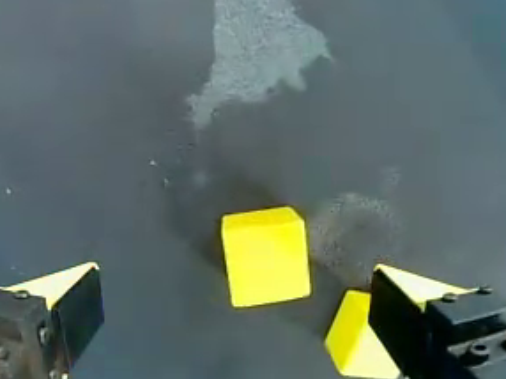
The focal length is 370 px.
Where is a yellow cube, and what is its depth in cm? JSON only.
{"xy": [262, 241], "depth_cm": 12.8}
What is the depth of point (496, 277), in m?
0.162
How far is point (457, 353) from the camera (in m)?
0.056
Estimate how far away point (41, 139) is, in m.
0.153
